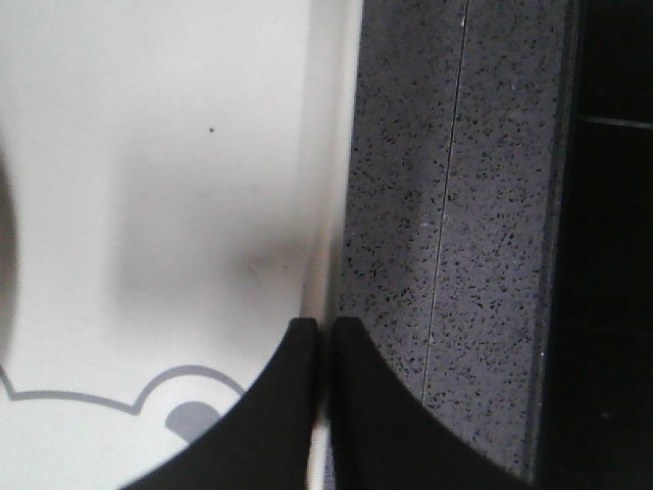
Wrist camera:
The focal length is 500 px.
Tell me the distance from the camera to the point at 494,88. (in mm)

Approx. 281 mm

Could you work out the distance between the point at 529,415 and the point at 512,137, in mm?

Approx. 147 mm

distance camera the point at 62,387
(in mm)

Approx. 141 mm

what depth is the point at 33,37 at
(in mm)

Approx. 138 mm

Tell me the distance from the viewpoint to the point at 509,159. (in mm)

Approx. 277 mm

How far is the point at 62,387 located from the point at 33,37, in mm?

Approx. 96 mm

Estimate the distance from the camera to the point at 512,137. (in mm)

Approx. 278 mm

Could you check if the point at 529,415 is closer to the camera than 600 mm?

Yes

